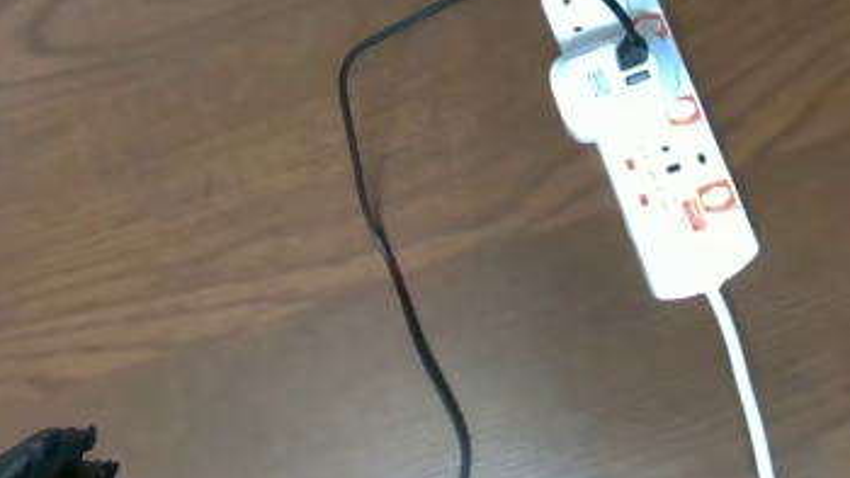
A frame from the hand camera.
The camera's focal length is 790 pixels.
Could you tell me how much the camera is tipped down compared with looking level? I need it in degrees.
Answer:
78
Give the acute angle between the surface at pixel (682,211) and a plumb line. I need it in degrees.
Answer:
89
